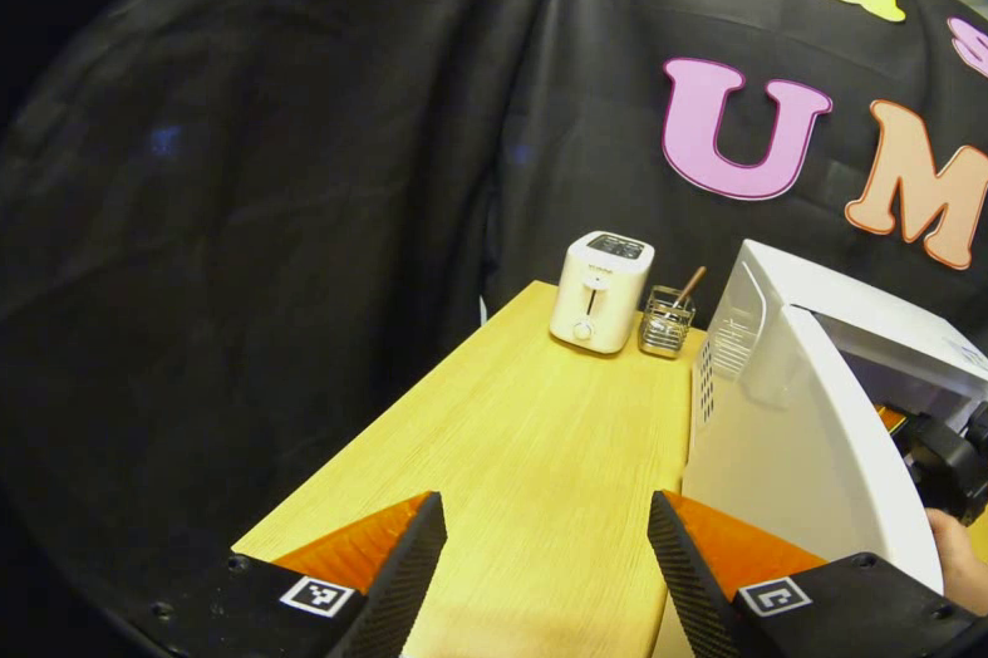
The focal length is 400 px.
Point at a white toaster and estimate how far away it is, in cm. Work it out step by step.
Pixel: (603, 270)
Endpoints: (560, 280), (640, 302)
Span in the image = sqrt((640 - 560)^2 + (302 - 280)^2) = 83 px
Actual span ≈ 12.5 cm
Depth = focal length * actual span / span in the image = 400 * 12.5 / 83 = 60.2 cm
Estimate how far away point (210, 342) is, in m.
0.36
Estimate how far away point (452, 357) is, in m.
0.54
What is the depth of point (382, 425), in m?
0.39
